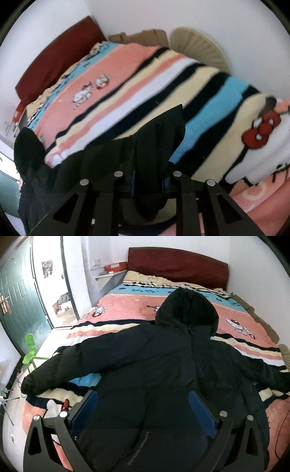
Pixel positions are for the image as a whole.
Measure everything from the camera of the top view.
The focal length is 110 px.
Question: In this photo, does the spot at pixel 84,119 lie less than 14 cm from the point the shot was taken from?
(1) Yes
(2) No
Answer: (2) No

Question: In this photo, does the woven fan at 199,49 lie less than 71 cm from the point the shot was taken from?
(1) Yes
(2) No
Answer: (1) Yes

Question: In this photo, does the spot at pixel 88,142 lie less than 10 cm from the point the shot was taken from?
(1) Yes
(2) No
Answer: (2) No

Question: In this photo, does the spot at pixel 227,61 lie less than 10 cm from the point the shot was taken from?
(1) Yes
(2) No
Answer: (2) No

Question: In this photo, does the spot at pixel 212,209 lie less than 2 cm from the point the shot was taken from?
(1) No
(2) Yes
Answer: (1) No

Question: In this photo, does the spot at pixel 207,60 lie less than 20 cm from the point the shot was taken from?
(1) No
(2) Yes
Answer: (1) No

